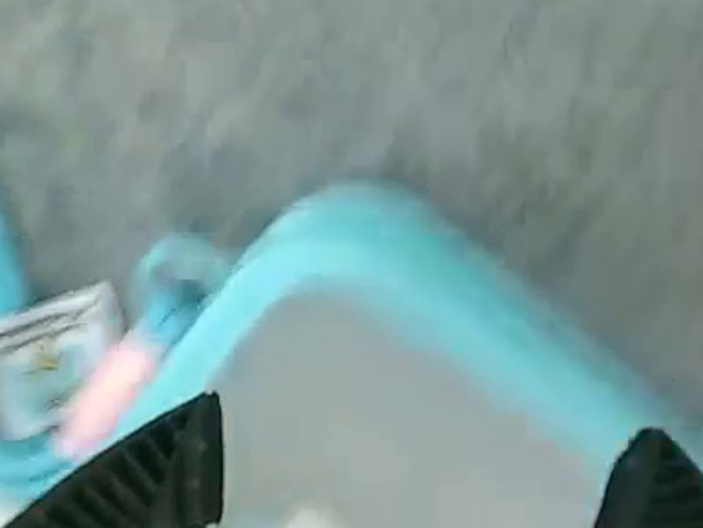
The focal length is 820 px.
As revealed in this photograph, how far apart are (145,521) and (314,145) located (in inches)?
3.67

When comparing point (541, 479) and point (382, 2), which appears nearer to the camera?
point (382, 2)

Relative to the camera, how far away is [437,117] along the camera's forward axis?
173mm

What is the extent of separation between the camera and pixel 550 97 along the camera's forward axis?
0.573 feet

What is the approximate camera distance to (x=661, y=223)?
18.7cm

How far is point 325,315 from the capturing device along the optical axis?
0.607 ft

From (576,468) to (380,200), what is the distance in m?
0.09

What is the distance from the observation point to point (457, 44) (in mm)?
169

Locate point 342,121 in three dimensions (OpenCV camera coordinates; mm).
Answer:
(-2, -29, 171)

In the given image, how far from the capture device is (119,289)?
0.578ft

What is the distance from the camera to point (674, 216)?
0.615ft

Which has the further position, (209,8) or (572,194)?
(572,194)

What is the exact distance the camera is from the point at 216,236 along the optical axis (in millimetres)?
175

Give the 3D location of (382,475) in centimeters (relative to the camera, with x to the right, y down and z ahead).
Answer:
(0.8, 5.3, 20.4)

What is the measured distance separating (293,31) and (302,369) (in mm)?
75

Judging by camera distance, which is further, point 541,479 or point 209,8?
point 541,479

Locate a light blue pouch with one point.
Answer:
(446,331)

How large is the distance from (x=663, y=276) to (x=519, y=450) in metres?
0.05
